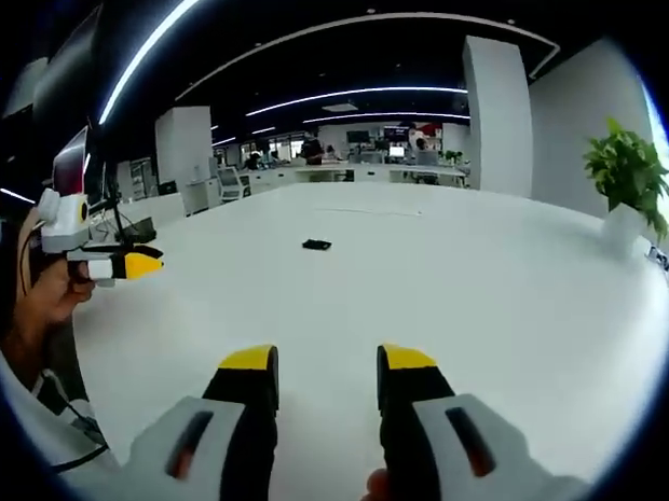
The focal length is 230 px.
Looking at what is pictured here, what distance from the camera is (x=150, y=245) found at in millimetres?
422

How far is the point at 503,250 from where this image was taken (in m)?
0.294

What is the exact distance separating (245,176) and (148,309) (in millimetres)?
3427

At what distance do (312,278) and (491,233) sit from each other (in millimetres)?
352

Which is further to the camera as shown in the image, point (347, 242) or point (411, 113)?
point (411, 113)

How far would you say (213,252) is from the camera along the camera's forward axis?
1.146ft

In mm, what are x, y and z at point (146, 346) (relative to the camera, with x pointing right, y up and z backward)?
(-177, -91, -147)

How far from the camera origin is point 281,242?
1.223 ft

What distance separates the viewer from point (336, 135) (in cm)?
531.5

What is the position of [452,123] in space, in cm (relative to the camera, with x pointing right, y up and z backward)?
(286.8, 307.3, -436.3)

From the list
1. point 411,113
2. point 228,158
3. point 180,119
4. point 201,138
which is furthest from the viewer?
point 228,158

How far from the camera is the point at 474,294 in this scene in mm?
205

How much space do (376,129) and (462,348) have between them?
19.282ft

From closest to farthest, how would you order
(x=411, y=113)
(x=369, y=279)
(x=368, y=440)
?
1. (x=368, y=440)
2. (x=369, y=279)
3. (x=411, y=113)

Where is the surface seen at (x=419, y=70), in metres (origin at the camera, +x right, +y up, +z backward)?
(1.494, 3.136, -2.854)

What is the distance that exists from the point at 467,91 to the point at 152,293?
129.25 inches

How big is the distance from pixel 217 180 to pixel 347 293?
3.808 metres

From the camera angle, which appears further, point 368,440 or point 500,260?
point 500,260

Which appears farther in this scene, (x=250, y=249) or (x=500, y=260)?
(x=250, y=249)

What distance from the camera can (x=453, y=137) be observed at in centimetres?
448.5

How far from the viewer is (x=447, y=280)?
0.235m

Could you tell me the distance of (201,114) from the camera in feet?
12.896

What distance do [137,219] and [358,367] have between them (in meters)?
2.235
